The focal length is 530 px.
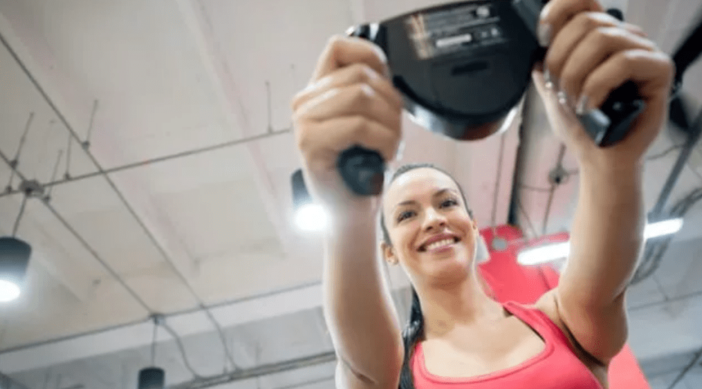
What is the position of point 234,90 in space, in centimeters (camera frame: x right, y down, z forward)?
(-83, -74, 369)

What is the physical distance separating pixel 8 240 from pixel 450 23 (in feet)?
12.2

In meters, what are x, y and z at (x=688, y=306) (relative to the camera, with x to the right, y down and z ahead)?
(4.72, 1.57, 7.63)

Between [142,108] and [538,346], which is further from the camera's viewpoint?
[142,108]

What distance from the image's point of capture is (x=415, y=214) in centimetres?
99

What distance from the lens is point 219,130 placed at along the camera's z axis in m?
4.01

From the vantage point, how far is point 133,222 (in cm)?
473

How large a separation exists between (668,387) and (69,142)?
32.8ft

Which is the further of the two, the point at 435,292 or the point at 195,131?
the point at 195,131

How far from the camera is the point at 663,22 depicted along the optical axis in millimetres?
3657

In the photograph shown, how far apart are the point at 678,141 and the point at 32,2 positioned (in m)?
4.81

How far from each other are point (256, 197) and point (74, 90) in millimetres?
1797

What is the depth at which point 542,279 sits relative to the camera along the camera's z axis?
4.21m

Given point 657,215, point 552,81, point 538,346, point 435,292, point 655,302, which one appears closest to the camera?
point 552,81

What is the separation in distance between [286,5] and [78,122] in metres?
1.75

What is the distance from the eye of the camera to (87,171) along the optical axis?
4092 millimetres

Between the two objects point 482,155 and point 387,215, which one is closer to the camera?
point 387,215

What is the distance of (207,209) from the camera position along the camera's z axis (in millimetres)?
4859

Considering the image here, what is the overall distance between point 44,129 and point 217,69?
4.87ft

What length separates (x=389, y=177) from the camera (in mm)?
1127

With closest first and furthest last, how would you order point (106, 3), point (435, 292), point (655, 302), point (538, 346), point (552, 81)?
point (552, 81)
point (538, 346)
point (435, 292)
point (106, 3)
point (655, 302)

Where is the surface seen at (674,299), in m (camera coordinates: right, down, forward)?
(4.40, 1.43, 7.39)

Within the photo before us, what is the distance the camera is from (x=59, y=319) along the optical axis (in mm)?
5453
